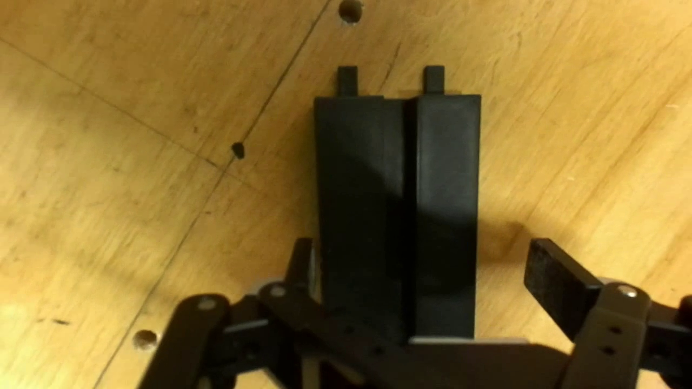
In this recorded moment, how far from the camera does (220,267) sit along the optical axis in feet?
0.545

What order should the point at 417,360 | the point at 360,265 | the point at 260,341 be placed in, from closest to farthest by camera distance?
the point at 417,360 < the point at 260,341 < the point at 360,265

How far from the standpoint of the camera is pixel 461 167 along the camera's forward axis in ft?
0.508

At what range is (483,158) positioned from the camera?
6.72 inches

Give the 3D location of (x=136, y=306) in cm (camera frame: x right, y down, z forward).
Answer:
(-8.8, 4.6, 16.5)

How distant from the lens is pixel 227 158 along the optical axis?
6.26 inches

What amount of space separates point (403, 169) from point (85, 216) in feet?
0.419

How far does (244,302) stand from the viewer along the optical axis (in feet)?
0.382

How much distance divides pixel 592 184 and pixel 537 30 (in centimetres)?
7.2

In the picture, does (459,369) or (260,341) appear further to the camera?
(260,341)

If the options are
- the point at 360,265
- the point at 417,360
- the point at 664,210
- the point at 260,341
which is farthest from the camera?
the point at 664,210

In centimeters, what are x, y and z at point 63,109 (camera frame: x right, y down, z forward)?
(-10.7, -3.3, 15.0)

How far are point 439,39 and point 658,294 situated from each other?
0.162 m

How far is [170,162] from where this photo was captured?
0.157 m

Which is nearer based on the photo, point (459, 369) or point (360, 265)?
point (459, 369)

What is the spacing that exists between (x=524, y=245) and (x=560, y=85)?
0.233 ft

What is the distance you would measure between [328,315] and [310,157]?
8.1 cm

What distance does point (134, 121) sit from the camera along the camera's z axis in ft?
0.502

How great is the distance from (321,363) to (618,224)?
0.529 ft

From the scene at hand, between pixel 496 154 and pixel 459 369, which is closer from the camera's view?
pixel 459 369

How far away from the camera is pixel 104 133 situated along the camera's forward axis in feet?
0.501

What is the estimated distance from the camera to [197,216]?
162 millimetres

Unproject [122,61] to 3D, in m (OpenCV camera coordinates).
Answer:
(-0.084, -0.051, 0.149)
